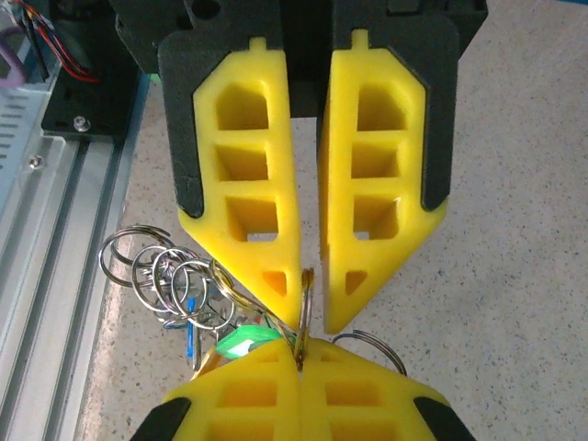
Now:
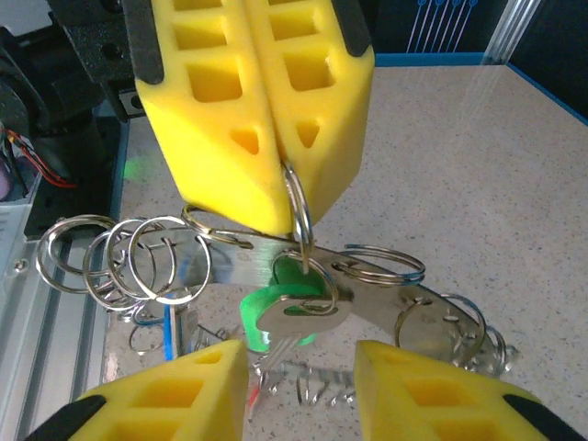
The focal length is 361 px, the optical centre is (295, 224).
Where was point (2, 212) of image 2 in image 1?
[21, 96]
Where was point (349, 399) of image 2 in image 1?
hidden
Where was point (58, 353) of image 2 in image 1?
[66, 261]
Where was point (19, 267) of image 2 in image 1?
[34, 164]
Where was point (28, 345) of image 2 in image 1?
[39, 247]
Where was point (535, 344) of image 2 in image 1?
[533, 353]
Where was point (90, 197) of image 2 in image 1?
[112, 96]
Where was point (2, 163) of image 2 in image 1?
[23, 38]
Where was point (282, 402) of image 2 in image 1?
hidden
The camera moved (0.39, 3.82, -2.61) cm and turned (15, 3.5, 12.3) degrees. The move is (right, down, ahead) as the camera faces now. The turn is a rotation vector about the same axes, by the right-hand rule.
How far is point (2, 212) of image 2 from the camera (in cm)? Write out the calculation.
Same point in image 1: (21, 96)
Lens distortion: small
Without the rotation = (21, 96) rotated by (-15, -3.5, -12.3) degrees = (-16, 254)
Parallax in y = 254 - 212 = 42 px
Pixels from centre = 254 - 224 = 30 px
Depth = (focal length × move down - pixels from centre × move ahead) / parallax = (361 × 3.82 - 30 × (-2.61)) / 42 = (1379.02 - (-78.3)) / 42 = 1457.32 / 42 = 34.7 cm
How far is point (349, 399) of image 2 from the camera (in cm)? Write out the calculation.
Same point in image 1: hidden, so can't triangulate
Estimated depth ≈ 26.7 cm
